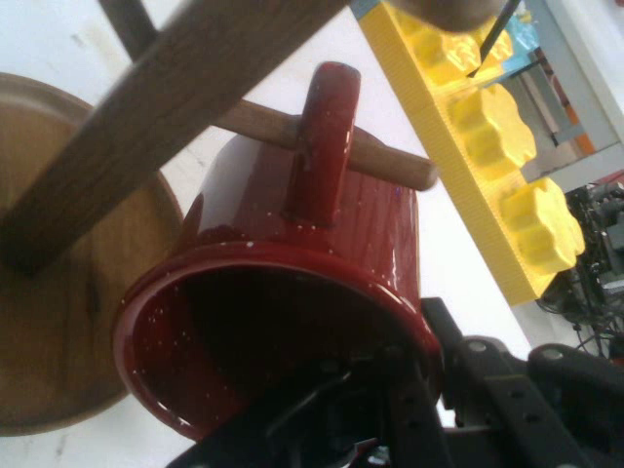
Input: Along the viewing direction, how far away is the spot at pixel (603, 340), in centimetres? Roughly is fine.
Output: It's roughly 218cm from the lens.
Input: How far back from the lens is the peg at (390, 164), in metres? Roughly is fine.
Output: Maybe 0.16m.
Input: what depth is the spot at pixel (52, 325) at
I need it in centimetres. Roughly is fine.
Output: Roughly 23cm.
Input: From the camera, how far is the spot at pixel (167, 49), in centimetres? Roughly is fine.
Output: Roughly 14cm.
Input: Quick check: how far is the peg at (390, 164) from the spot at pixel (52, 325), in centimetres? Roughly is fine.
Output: roughly 15cm
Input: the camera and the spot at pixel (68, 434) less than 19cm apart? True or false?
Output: False
